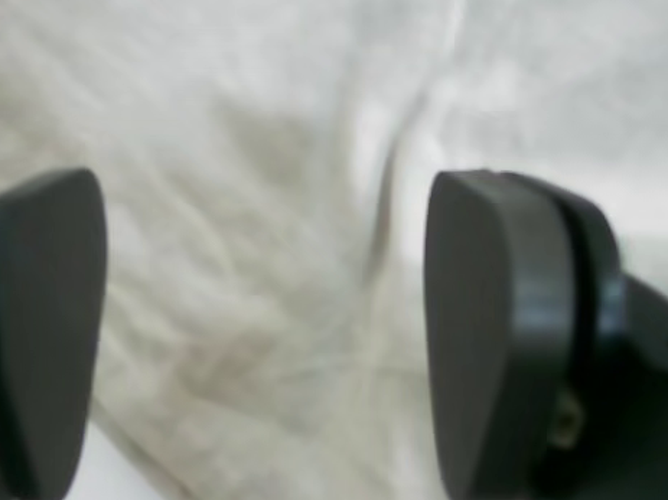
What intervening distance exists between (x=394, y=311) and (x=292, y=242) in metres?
0.03

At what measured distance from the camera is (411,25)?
175mm

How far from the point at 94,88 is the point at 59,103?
0.01m

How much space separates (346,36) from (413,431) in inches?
3.68

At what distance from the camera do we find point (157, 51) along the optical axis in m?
0.19

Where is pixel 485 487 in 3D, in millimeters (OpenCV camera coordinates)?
(17, 28, 92)

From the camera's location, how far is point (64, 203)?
10.1cm

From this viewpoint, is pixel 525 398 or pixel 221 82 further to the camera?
pixel 221 82

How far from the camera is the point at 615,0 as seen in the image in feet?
0.54

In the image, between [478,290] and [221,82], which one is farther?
[221,82]

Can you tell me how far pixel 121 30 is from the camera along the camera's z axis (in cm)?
19.2

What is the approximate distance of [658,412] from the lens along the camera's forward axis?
7.8 cm

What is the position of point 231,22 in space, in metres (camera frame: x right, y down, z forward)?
(-0.024, -0.054, 0.185)

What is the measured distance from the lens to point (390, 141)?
0.589 ft

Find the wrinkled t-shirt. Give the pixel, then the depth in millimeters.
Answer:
(442, 30), 174 millimeters

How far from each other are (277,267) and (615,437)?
11.6cm

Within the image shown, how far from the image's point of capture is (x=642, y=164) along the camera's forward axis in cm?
16.7
